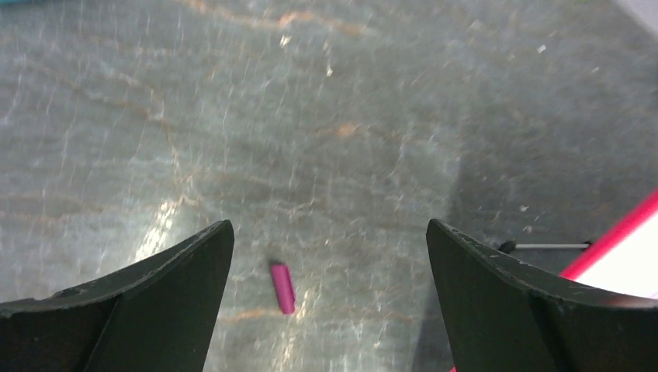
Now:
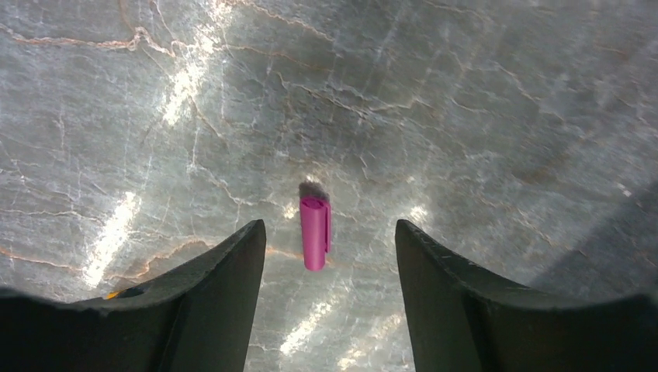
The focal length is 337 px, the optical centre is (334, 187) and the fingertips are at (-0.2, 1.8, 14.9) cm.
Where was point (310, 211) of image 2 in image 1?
[278, 268]
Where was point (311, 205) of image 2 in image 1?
[278, 265]
